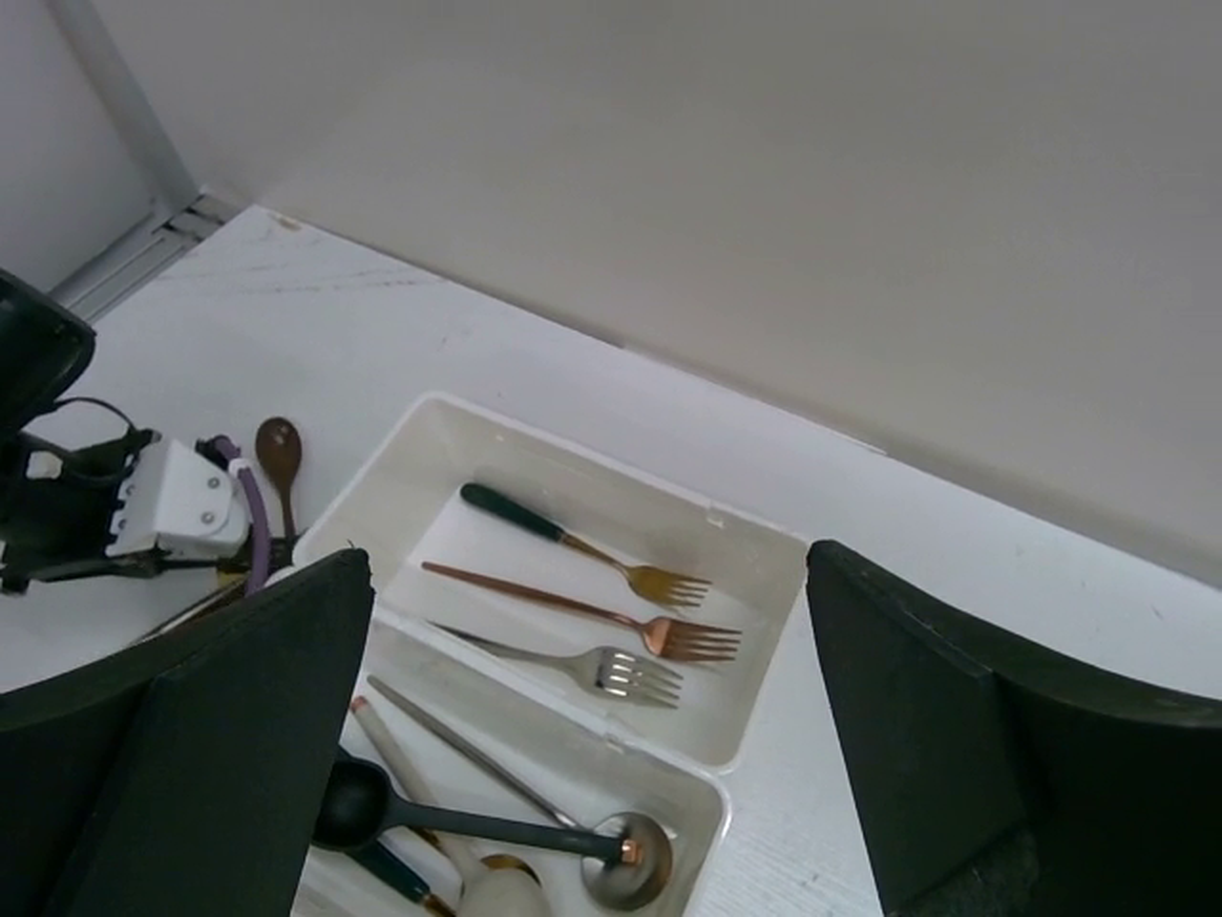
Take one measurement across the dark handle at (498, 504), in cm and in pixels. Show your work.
Real span ≈ 8.1 cm
Opposite edges: (462, 487), (562, 534)
Span in pixels = √((562 - 462)² + (534 - 487)²) = 110 px
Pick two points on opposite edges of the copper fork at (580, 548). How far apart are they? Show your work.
Real span ≈ 18.2 cm
Opposite edges: (461, 498), (702, 601)
Span in pixels = √((702 - 461)² + (601 - 498)²) = 262 px
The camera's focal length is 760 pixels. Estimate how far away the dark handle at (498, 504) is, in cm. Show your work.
Depth = focal length × real span / span in pixels = 760 × 8.1 / 110 = 56.0 cm
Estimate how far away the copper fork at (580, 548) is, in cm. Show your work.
Depth = focal length × real span / span in pixels = 760 × 18.2 / 262 = 52.8 cm
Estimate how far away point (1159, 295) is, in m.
0.380
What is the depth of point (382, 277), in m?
0.687
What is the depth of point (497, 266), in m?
0.636
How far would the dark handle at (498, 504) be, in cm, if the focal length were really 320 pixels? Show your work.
Depth = focal length × real span / span in pixels = 320 × 8.1 / 110 = 23.6 cm
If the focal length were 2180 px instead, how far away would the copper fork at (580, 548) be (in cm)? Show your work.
Depth = focal length × real span / span in pixels = 2180 × 18.2 / 262 = 151.4 cm
